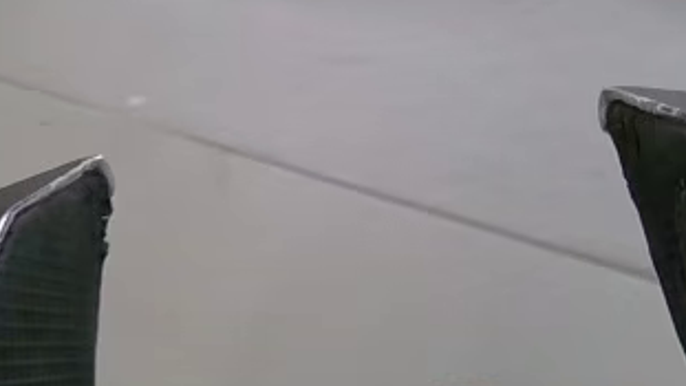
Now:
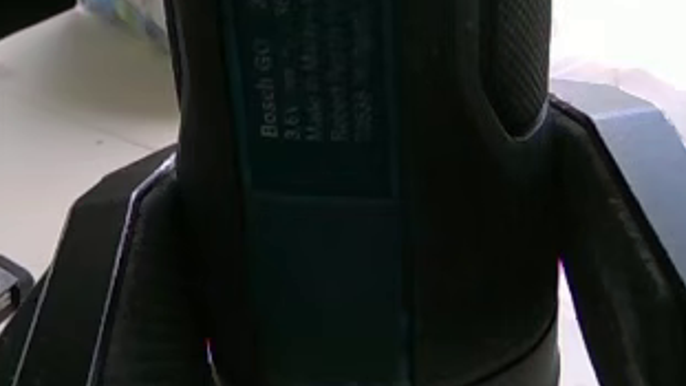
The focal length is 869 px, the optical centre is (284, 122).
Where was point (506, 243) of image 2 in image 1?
out of view
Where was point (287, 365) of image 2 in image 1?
out of view
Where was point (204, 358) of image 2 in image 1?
on the gripper
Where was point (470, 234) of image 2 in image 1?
out of view
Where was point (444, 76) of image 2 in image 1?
out of view
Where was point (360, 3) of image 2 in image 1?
out of view
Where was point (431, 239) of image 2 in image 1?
out of view
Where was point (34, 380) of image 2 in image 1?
on the gripper
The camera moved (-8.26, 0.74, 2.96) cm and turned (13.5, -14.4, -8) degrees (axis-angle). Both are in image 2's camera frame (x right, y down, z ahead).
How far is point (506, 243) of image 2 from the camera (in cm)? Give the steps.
Match in image 1: out of view, so can't triangulate
Estimated depth ≈ 7.7 cm
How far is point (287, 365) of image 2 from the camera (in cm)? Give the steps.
Match in image 1: out of view, so can't triangulate
Estimated depth ≈ 8.2 cm
